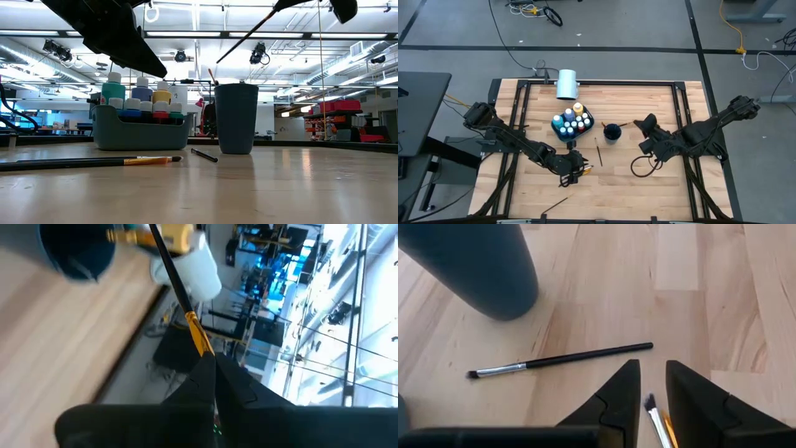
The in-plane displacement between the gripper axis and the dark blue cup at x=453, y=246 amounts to 0.120 m left and 0.043 m up.
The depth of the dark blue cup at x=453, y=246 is 0.175 m.
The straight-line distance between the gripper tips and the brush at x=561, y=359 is 0.142 m.
